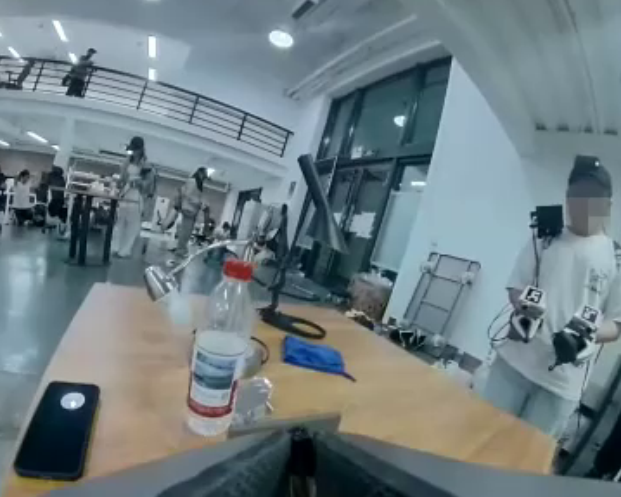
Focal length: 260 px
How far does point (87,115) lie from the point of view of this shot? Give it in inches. 152.3 inches
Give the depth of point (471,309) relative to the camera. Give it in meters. 2.529 meters
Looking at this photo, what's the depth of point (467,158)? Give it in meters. 3.004 meters
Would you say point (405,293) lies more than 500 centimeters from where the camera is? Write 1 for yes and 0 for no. 0
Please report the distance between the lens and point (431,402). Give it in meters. 0.524 meters
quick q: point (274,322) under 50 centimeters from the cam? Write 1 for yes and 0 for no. 0
